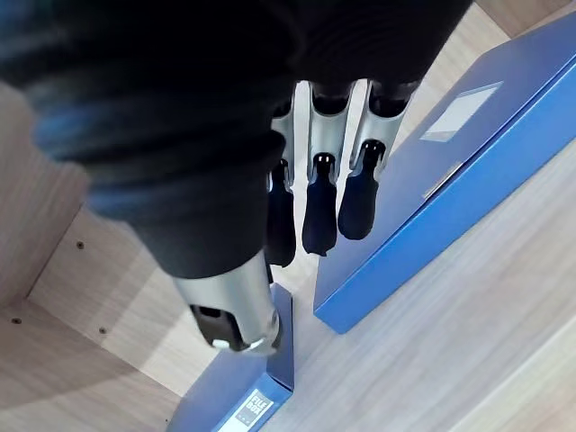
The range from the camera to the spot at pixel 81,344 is 446 mm.
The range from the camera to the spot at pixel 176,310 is 473 mm.
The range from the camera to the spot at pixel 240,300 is 72 mm.
